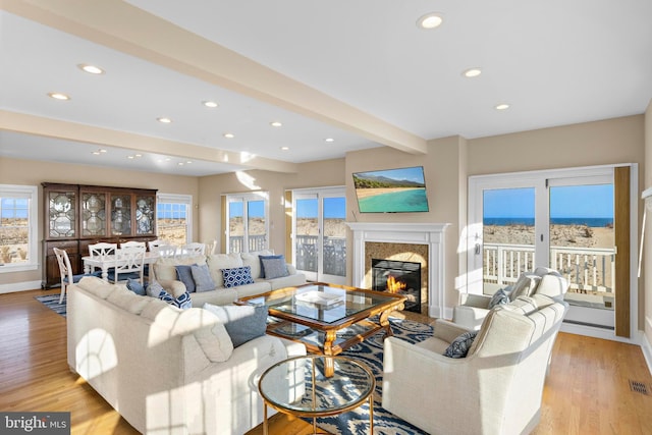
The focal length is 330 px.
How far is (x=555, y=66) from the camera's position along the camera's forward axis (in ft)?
8.41

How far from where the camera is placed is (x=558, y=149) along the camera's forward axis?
4.16 metres

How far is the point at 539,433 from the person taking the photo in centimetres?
221

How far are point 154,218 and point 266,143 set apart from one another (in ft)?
14.8

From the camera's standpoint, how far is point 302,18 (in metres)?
1.93

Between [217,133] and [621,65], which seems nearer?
[621,65]

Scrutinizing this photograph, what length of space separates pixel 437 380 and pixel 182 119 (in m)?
3.67

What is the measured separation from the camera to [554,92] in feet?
10.1

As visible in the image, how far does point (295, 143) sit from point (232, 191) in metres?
3.57

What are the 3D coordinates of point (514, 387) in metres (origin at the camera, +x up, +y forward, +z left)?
(-0.95, 1.87, -1.06)

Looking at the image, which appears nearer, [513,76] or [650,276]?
[513,76]

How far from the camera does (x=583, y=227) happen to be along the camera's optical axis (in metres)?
4.11

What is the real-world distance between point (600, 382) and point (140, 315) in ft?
12.2

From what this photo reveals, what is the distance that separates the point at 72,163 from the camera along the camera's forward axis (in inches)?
272

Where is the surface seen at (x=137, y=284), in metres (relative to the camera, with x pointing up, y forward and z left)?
(-0.60, 3.00, 1.69)

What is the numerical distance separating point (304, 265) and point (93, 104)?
4748mm

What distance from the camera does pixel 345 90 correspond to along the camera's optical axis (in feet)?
9.80

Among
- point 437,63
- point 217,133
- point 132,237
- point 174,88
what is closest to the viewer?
point 437,63

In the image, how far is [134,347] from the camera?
2090 mm

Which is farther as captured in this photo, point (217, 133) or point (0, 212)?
point (0, 212)

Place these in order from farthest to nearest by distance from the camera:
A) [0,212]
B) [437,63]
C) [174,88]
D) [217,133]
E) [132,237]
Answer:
[132,237] → [0,212] → [217,133] → [174,88] → [437,63]

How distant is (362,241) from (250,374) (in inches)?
144

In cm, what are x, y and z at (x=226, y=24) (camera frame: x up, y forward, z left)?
(115, 199, 59)
